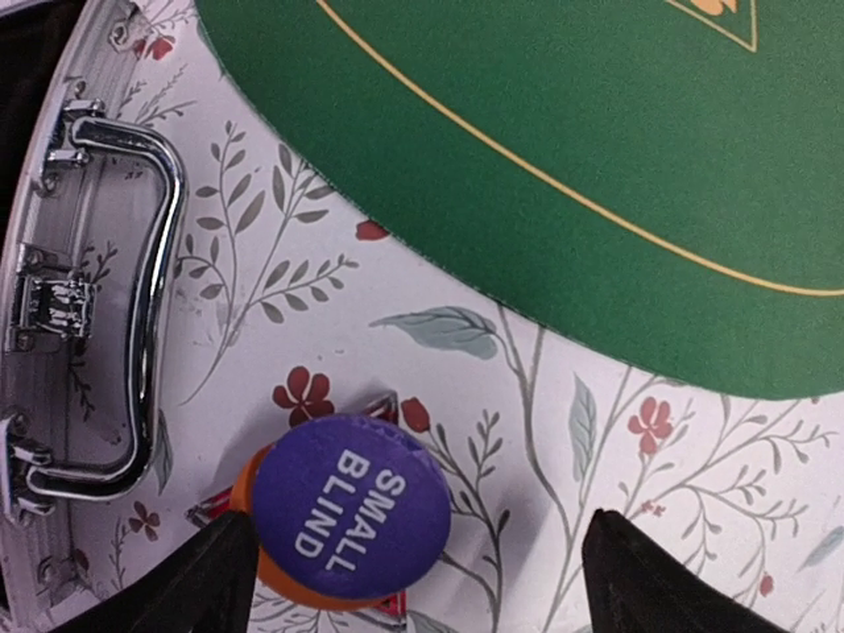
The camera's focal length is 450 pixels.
Is it false that the case handle at (144, 303) sits right of the photo's centre?
yes
In an unaltered print of this photo, which half, right or left, should you tell a friend to check for the orange disc at (244, 504)?
left
With respect to the case handle at (144, 303), does a rightward slide of the gripper in the camera image move it toward it or away from it?
away from it
